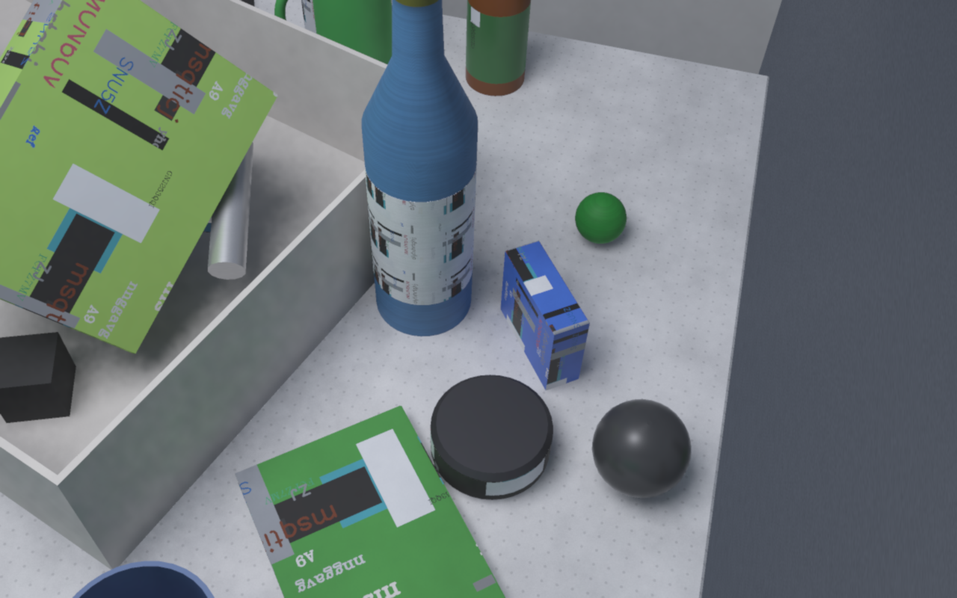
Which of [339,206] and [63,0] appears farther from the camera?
[339,206]

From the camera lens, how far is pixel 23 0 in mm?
1004

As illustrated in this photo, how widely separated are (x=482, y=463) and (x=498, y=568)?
2.71 inches

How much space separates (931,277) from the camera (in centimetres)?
174.3

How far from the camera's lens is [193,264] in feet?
2.607

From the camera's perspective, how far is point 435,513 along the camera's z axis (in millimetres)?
653

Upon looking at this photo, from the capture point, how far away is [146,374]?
72.8 cm

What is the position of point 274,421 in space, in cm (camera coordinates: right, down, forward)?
(-14.8, 8.9, 71.0)

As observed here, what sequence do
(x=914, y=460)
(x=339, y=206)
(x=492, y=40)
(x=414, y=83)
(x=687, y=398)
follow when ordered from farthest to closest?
1. (x=914, y=460)
2. (x=492, y=40)
3. (x=687, y=398)
4. (x=339, y=206)
5. (x=414, y=83)

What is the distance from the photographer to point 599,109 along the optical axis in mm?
931

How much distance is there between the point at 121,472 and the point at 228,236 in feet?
0.616

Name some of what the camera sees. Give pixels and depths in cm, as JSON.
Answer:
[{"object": "box", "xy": [543, 315], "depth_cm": 68.7}, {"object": "ball", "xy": [641, 448], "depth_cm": 63.5}]

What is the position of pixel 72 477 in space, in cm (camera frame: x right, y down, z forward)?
(-22.8, 10.0, 55.2)

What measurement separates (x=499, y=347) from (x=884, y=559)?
0.929 m

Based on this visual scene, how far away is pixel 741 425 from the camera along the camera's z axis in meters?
1.542

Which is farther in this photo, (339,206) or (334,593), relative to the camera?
(339,206)

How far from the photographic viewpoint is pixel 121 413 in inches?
22.54

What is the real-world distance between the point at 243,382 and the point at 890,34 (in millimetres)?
1959
